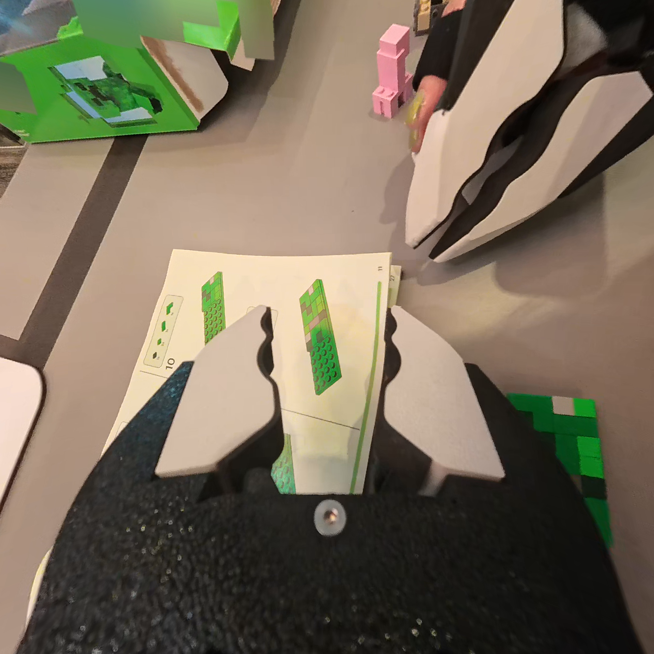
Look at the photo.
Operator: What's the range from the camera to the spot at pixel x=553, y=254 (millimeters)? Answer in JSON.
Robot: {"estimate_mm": 146}
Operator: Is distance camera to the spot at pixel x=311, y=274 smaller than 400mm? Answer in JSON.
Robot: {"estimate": true}
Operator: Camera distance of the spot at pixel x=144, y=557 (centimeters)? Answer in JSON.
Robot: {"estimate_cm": 4.5}
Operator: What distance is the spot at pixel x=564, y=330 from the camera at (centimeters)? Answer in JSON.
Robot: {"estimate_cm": 13.7}
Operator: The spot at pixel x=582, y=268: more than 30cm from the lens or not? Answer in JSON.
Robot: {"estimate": false}
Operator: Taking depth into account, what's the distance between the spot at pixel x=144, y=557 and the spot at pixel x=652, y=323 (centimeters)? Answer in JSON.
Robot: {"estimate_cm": 20.3}
